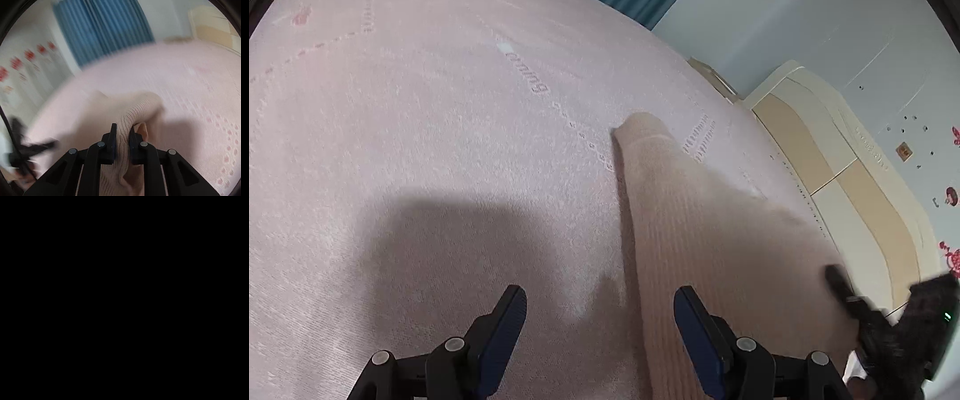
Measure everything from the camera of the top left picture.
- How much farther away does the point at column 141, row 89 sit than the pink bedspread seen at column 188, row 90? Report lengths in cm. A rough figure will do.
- 10cm
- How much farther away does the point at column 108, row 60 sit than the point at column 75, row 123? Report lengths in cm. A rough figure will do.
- 87cm
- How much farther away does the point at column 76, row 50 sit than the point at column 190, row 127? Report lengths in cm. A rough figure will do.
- 169cm
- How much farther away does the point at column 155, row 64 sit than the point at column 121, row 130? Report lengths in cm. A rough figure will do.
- 36cm
